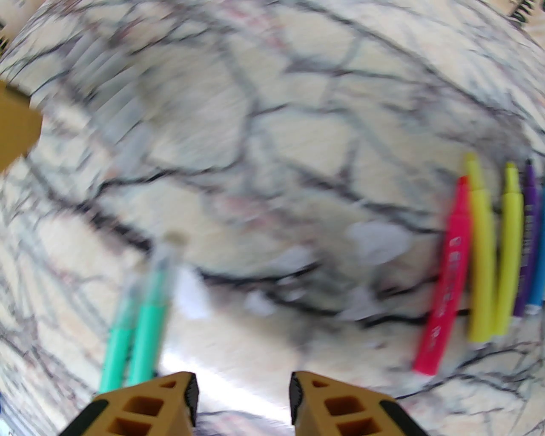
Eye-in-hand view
> The yellow pen at (483,271) would linger in the frame longest under a pan in which direction, right or left?
right
> Tap the pink pen at (451,283) on its side nearest the green pen at (124,324). Does it scoot right or left as the camera sees it?
right
> Which way should a virtual pan shift the view, left or right, so that the yellow pen at (483,271) drifts toward the edge?
left
> Hooking the green pen at (124,324) and towing it rightward across the picture would take it which way, toward the centre or away from the centre?
toward the centre
